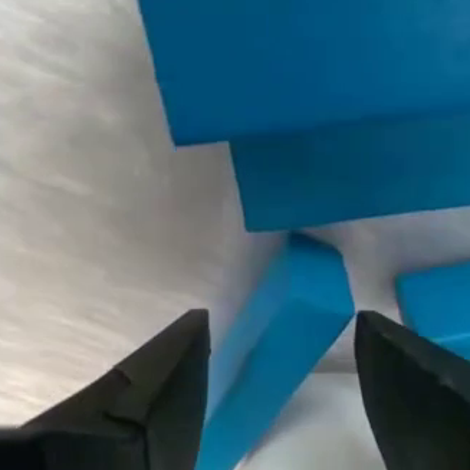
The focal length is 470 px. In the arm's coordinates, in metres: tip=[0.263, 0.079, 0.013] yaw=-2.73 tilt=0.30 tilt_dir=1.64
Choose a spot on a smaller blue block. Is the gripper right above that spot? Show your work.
Smaller blue block: at (288, 315)
Where the gripper would land: (291, 331)
Gap right in the image ≈ -0.001 m
Gap up in the image ≈ 0.012 m
Image right, in the arm's axes = (cos(yaw), sin(yaw)) = (cos(-2.73), sin(-2.73)) = (-0.916, -0.400)
Image up, in the arm's axes = (-sin(yaw), cos(yaw)) = (0.400, -0.916)
Move = gap right × image right + gap up × image up = -0.001 × (-0.916, -0.400) + 0.012 × (0.400, -0.916) = (0.006, -0.011) m
New position = tip + move = (0.263, 0.079) + (0.006, -0.011) = (0.269, 0.068) m
Distance to move = √(0.006² + (-0.011)²) = 0.013 m
Lined up (within 0.02 m)? 0.013 < 0.02, so yes
